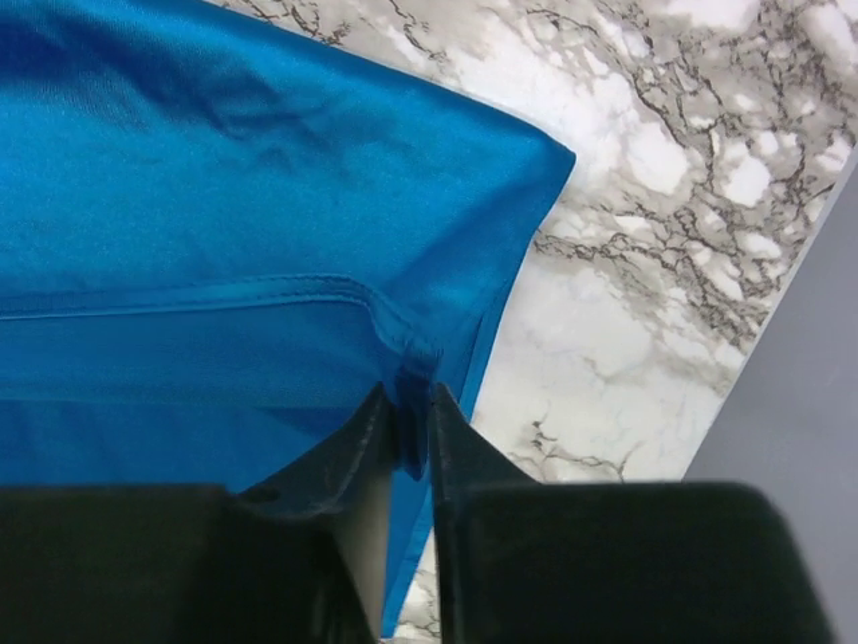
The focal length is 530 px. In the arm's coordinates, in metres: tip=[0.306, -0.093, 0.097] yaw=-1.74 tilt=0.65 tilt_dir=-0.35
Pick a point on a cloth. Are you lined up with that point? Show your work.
Cloth: at (260, 224)
Where the gripper would land if lowered straight down: (411, 394)
Offset right in the image: about -0.052 m
Offset up in the image: about 0.044 m
Image right, in the arm's axes = (cos(yaw), sin(yaw)) = (cos(-1.74), sin(-1.74)) = (-0.168, -0.986)
Image up, in the arm's axes = (-sin(yaw), cos(yaw)) = (0.986, -0.168)
Move = offset right * image right + offset up * image up = -0.052 * (-0.168, -0.986) + 0.044 * (0.986, -0.168) = (0.052, 0.044) m
Target = tip + move = (0.306, -0.093) + (0.052, 0.044) = (0.358, -0.049) m
Length of the move = sqrt(0.052^2 + 0.044^2) = 0.068 m
Lined up (within 0.02 m)? 0.068 >= 0.02, so no
